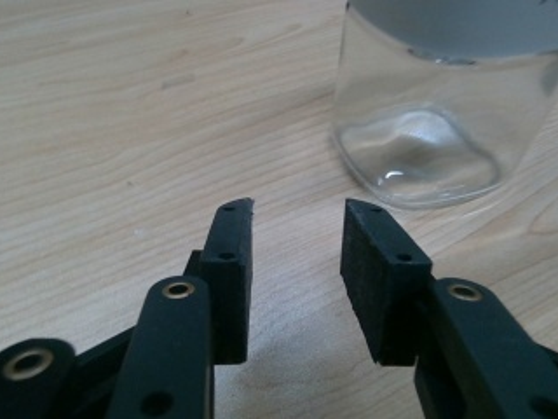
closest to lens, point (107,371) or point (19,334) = point (107,371)
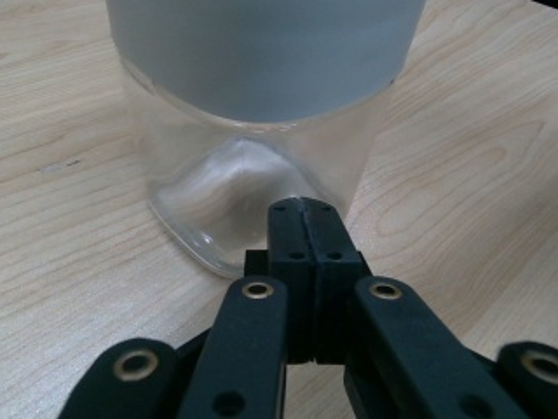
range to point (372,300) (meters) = 0.07
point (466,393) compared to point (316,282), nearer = point (466,393)
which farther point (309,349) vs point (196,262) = point (196,262)
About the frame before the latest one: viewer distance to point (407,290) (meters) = 0.08
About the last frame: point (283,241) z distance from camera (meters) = 0.09
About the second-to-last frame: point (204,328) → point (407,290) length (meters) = 0.04
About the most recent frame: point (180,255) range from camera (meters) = 0.21
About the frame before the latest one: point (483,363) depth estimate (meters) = 0.05
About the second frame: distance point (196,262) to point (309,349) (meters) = 0.14
